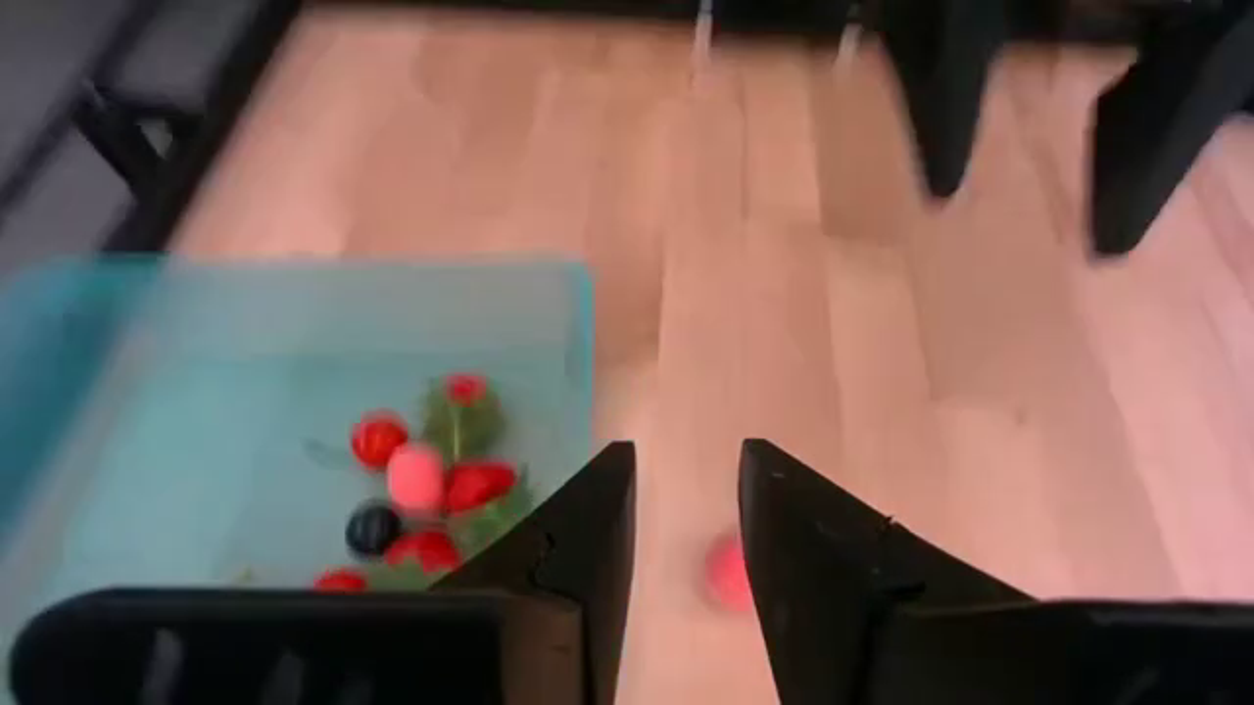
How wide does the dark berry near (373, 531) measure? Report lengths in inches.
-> 0.9 in.
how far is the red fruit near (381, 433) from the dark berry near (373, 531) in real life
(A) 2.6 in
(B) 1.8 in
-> B
